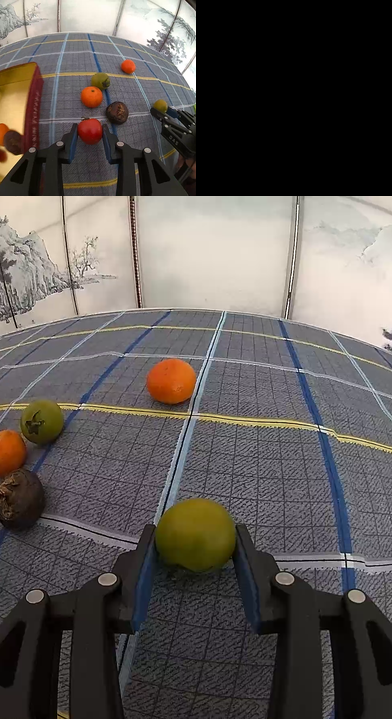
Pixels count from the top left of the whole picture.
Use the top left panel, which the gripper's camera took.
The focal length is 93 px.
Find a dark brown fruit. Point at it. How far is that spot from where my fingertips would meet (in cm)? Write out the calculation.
Where the fingertips would meet: pixel (89, 126), depth ≈ 13.1 cm
Dark brown fruit: pixel (117, 110), depth ≈ 14.3 cm
Ahead = object depth − fingertip depth = 14.3 − 13.1 = 1.2 cm
Right of the fingertips ≈ 4.5 cm
Down from the fingertips ≈ -2.1 cm
Distance = √(ahead² + right² + down²) = √(1.2² + 4.5² + (-2.1)²) = 5.1 cm
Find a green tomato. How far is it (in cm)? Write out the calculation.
Position in the image: (100, 81)
Edges: (91, 76), (109, 85)
Size in pixels = √((109 − 91)² + (85 − 76)²) = 20 px
Real size ≈ 3.8 cm
Depth = focal length × real size ÷ size in pixels = 93 × 3.8 ÷ 20 = 17.7 cm
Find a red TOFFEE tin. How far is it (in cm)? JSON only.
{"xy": [33, 105], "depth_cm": 12.1}
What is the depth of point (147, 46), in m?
0.446
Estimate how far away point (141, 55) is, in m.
0.328
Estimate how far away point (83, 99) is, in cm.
15.4
